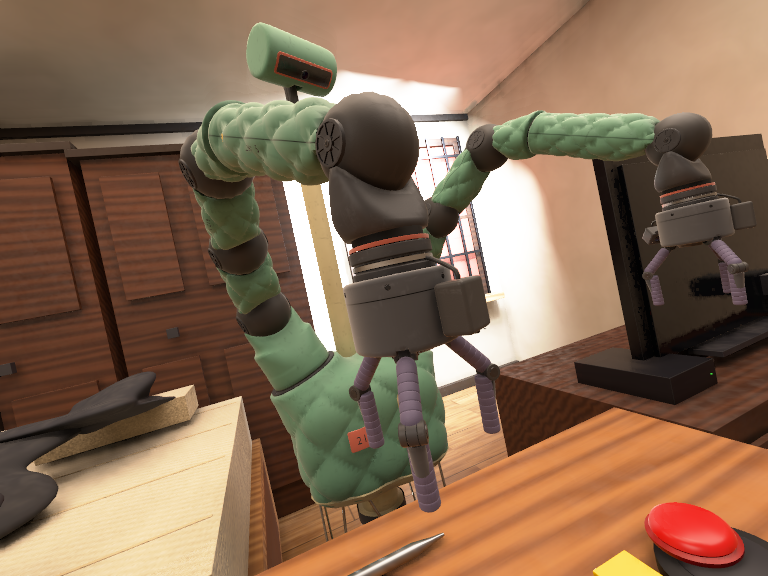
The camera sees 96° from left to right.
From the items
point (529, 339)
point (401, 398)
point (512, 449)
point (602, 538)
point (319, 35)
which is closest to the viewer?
point (401, 398)

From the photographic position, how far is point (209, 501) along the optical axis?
2.794ft

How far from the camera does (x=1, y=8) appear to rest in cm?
150.9

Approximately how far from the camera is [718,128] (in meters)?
1.799

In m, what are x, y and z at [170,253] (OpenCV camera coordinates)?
(-1.112, -0.180, 1.813)

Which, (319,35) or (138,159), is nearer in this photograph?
(138,159)

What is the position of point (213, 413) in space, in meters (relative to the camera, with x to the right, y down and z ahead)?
(-0.798, 0.587, 1.628)

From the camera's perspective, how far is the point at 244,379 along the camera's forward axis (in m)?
1.901

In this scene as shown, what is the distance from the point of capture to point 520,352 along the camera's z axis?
11.638 ft

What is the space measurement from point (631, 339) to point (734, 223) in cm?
82.6

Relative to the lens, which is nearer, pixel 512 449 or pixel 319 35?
pixel 512 449

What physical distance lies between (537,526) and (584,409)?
0.864 meters

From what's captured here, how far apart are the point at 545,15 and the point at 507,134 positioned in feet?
7.690

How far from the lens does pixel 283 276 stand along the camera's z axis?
203.1cm

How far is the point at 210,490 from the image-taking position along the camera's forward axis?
90.5cm

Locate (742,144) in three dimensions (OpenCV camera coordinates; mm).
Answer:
(1473, -590, 1430)

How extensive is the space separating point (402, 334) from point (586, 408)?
1.209m

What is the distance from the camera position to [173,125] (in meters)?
2.627

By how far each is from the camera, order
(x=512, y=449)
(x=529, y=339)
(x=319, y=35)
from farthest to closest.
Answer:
(x=529, y=339), (x=319, y=35), (x=512, y=449)

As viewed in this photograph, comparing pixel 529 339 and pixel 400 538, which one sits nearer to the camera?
pixel 400 538

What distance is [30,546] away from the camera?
82.1 centimetres

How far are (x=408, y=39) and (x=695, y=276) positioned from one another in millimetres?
2100

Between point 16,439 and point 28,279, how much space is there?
845 mm
